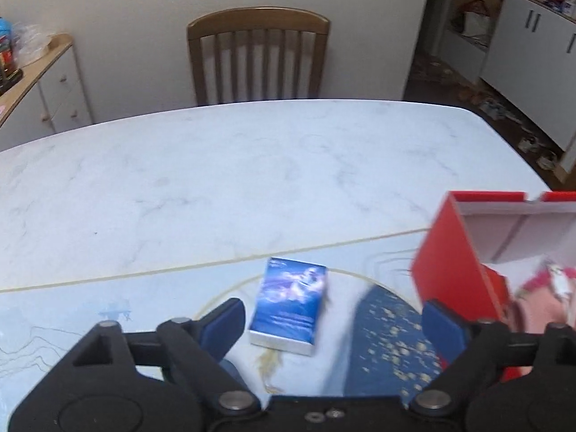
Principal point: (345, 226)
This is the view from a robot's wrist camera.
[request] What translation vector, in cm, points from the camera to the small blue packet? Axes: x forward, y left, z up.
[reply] (25.3, 3.6, -6.2)
